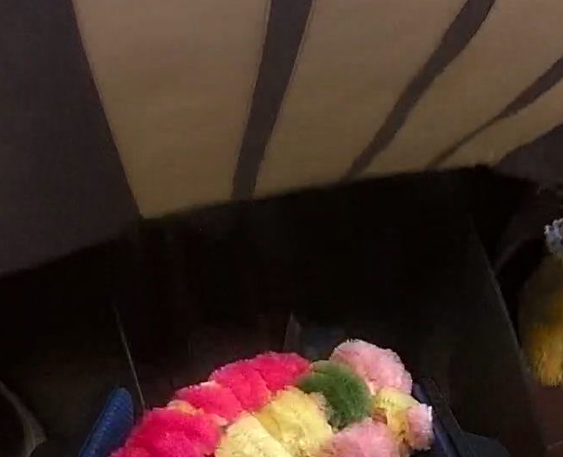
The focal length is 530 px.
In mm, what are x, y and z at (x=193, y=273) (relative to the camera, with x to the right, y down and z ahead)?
(-40, 21, 241)

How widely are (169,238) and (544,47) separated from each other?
0.177m

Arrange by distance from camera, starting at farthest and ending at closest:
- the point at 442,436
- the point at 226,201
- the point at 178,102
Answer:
the point at 226,201, the point at 178,102, the point at 442,436

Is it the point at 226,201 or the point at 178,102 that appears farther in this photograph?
the point at 226,201

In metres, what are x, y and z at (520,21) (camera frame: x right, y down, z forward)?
(0.069, -0.060, 0.133)

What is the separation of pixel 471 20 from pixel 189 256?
0.162 metres

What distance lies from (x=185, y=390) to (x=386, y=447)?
0.129ft

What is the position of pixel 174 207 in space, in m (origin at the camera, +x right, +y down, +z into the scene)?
(-0.045, -0.009, 0.220)

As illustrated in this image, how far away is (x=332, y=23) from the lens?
12.3 centimetres

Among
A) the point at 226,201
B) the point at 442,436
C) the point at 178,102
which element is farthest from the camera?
the point at 226,201

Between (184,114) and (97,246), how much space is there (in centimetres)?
11.6

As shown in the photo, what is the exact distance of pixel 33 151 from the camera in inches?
5.59

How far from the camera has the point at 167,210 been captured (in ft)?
0.736

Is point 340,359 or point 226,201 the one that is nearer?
point 340,359

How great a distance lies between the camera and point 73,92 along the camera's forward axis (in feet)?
0.401

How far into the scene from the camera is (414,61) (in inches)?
5.80

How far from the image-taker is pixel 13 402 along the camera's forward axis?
36.6 centimetres

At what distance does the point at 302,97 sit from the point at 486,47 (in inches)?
2.32

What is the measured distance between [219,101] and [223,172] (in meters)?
0.054

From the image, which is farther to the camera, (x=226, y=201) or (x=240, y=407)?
(x=226, y=201)

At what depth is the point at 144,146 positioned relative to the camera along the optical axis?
0.159m

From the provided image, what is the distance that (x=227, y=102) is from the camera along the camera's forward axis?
0.147m

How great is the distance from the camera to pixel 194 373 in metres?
0.230
